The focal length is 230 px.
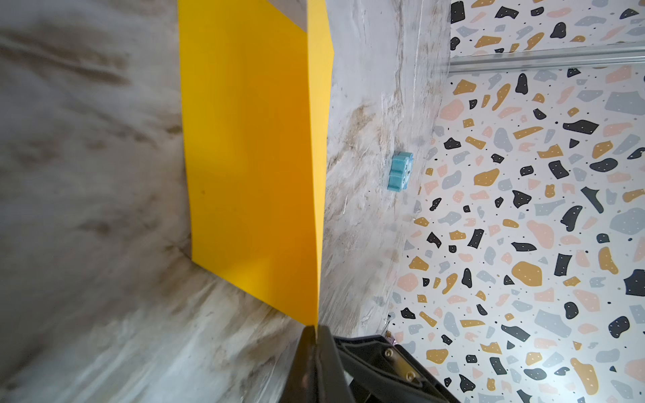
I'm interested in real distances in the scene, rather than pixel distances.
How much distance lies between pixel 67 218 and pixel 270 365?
0.155 metres

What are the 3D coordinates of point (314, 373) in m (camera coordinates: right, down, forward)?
(-0.001, 0.046, 0.070)

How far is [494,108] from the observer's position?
24.08 inches

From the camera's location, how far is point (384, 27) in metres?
0.208

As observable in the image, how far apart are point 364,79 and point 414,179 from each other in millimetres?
383

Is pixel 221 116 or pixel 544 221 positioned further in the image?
pixel 544 221

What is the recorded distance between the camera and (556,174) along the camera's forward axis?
1.843ft

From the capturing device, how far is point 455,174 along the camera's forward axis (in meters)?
0.655

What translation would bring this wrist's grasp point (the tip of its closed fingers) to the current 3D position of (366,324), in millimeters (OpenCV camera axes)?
(94, 152, 344)

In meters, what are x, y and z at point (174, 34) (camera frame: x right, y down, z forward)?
(-0.047, -0.054, 0.074)

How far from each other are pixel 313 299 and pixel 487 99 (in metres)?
0.772

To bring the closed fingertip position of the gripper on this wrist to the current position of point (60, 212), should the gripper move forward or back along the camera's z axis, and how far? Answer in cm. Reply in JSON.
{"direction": "back", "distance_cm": 3.3}

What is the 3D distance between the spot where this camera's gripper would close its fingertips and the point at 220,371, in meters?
0.070

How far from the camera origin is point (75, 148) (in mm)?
61

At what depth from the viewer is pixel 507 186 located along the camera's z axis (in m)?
0.603

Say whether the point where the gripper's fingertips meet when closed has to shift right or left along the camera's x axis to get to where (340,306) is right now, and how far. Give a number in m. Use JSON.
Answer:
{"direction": "right", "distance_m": 0.029}

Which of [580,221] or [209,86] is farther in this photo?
[580,221]

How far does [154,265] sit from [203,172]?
1.45 inches

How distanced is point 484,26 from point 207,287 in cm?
73.0

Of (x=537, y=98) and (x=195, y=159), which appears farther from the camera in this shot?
(x=537, y=98)

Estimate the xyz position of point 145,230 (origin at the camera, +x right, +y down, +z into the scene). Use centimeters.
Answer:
(-6.0, 0.6, 7.9)

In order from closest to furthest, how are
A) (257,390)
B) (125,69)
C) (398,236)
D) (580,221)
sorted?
(125,69) → (257,390) → (398,236) → (580,221)

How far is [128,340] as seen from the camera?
3.24 inches

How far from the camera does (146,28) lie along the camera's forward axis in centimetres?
6.8

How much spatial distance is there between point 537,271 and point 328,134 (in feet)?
2.362

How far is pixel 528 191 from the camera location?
584 millimetres

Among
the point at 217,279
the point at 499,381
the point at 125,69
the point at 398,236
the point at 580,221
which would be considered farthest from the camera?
the point at 499,381
